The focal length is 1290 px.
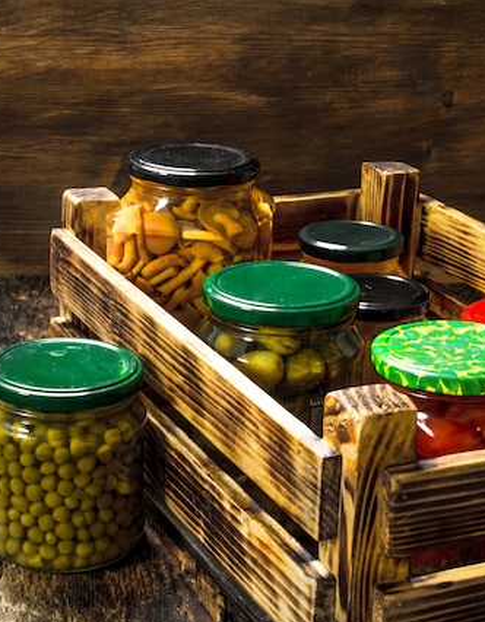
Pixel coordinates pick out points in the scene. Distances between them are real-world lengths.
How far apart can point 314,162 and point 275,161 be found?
0.16 ft

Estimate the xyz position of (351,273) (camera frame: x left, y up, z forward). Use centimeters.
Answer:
(-9, 3, 110)

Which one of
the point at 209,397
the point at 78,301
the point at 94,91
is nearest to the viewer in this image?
the point at 209,397

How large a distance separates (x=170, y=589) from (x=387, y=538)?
217 millimetres

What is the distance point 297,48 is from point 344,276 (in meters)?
0.61

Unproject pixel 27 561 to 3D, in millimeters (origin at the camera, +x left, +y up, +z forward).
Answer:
(151, -175, 914)

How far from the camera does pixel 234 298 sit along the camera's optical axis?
892 mm

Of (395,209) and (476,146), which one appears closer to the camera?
(395,209)

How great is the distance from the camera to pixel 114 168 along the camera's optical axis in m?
1.53

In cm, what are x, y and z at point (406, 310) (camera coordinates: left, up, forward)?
(-13, 0, 101)

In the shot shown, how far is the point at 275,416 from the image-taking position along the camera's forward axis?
797 mm

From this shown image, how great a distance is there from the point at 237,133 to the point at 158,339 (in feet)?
2.00

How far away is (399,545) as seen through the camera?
748 millimetres

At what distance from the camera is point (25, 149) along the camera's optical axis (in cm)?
151

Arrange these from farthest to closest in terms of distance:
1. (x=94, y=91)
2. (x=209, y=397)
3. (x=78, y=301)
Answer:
1. (x=94, y=91)
2. (x=78, y=301)
3. (x=209, y=397)

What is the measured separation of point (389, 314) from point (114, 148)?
0.61 meters

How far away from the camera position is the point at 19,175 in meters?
1.53

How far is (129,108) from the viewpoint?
150 centimetres

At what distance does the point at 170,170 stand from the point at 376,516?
0.40m

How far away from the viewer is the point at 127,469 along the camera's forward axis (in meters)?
0.92

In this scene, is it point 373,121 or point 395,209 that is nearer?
point 395,209

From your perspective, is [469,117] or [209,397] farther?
[469,117]

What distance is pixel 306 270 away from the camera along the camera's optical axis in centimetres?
96
